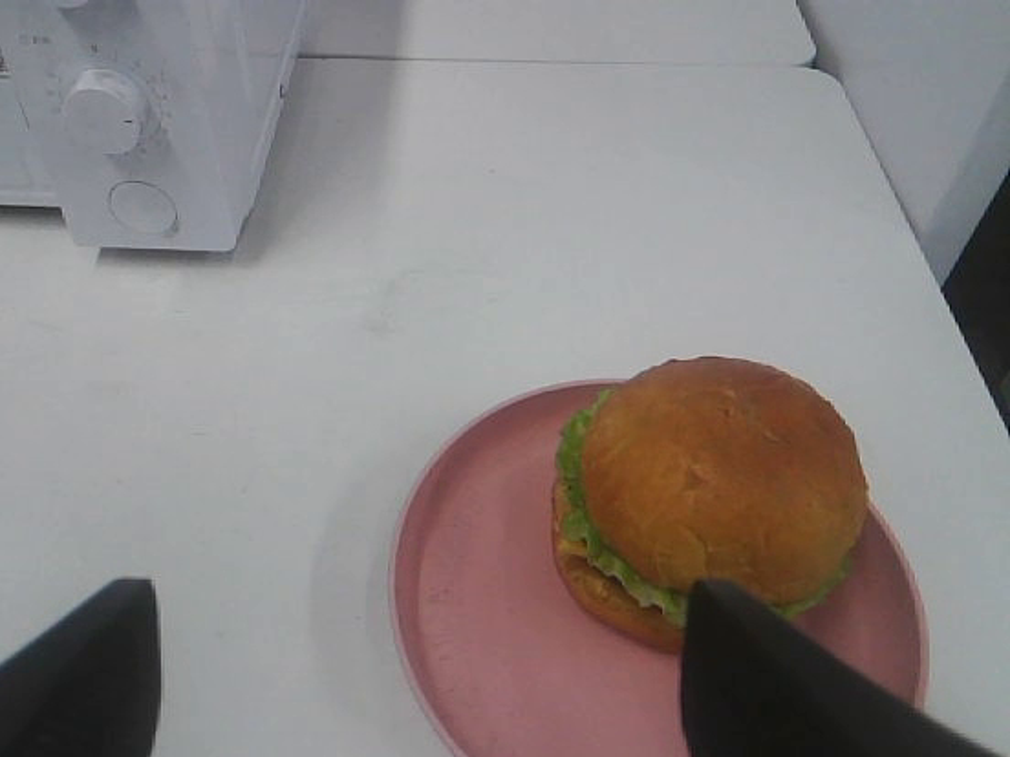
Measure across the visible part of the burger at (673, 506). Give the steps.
Actual size: about 11.7 cm
Endpoints: (555, 543), (857, 450)
Size in the image = sqrt((857 - 555)^2 + (543 - 450)^2) = 316 px
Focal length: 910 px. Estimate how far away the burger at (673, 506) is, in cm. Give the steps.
Depth = focal length * actual size / size in the image = 910 * 11.7 / 316 = 33.7 cm
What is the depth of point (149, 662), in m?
0.113
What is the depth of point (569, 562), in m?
0.375
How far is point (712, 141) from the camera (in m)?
0.618
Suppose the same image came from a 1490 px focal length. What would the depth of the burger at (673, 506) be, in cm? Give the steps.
Depth = focal length * actual size / size in the image = 1490 * 11.7 / 316 = 55.2 cm
